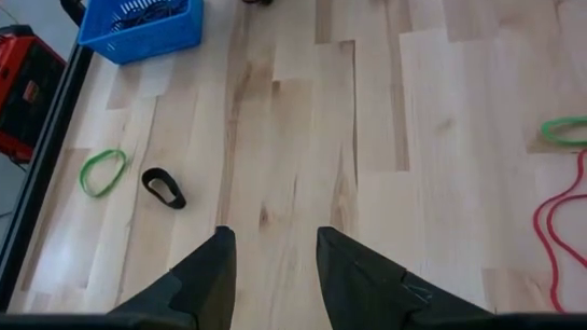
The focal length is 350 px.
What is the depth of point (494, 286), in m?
0.250
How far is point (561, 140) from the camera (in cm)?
27.3
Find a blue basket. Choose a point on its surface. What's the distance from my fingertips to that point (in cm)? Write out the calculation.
Where the fingertips would meet: at (277, 241), depth ≈ 11.0 cm
Blue basket: at (169, 35), depth ≈ 41.3 cm
Forward = object depth − fingertip depth = 41.3 − 11.0 = 30.3 cm
Right of the fingertips ≈ -10.0 cm
Down from the fingertips ≈ -19.1 cm
Distance = √(forward² + right² + down²) = √(30.3² + (-10.0)² + (-19.1)²) = 37.2 cm
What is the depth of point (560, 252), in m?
0.246
